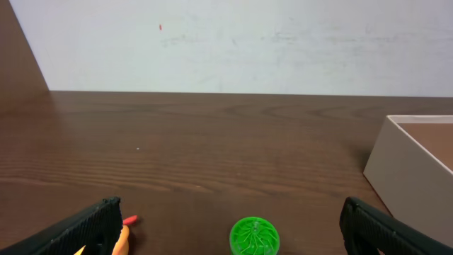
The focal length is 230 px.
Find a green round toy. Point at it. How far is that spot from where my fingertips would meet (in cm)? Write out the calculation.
Where the fingertips would meet: at (225, 209), depth ~ 9.5 cm
Green round toy: at (253, 234), depth ~ 23.5 cm
Ahead = object depth - fingertip depth = 23.5 - 9.5 = 14.0 cm
Right of the fingertips ~ 2.7 cm
Down from the fingertips ~ 7.6 cm
Straight-line distance = sqrt(ahead**2 + right**2 + down**2) = sqrt(14.0**2 + 2.7**2 + 7.6**2) = 16.2 cm
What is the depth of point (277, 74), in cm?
57.0
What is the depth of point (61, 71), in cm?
60.1
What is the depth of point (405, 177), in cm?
26.4
